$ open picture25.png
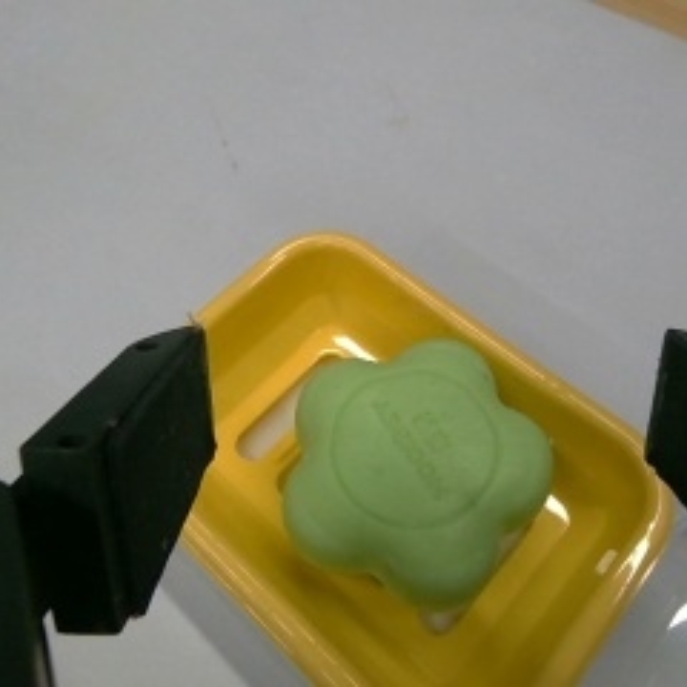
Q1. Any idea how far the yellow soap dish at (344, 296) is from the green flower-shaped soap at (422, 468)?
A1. The segment joining the yellow soap dish at (344, 296) and the green flower-shaped soap at (422, 468) has a length of 72 millimeters.

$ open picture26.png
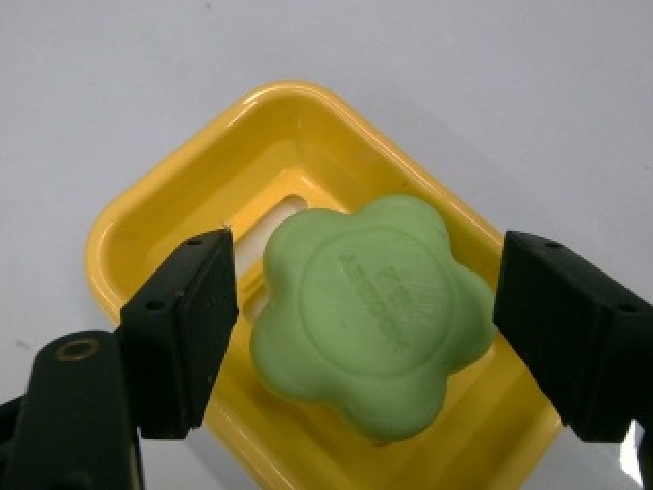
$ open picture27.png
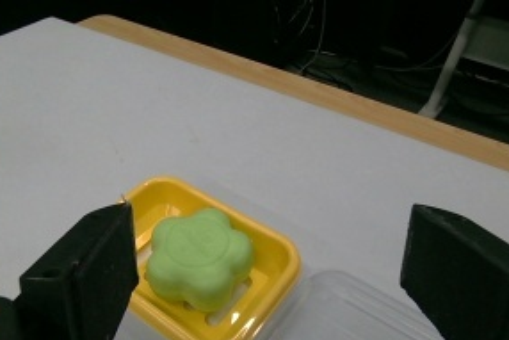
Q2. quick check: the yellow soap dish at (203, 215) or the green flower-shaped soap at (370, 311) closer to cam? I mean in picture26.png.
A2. Checking the yellow soap dish at (203, 215) against the green flower-shaped soap at (370, 311), the one with less depth is the green flower-shaped soap.

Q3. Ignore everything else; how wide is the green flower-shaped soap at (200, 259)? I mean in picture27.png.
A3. The physical width of the green flower-shaped soap at (200, 259) comes out to 61 millimeters.

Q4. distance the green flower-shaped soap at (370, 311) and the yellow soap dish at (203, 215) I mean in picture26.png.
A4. Taking depth into account, the green flower-shaped soap at (370, 311) and the yellow soap dish at (203, 215) are 70 millimeters apart.

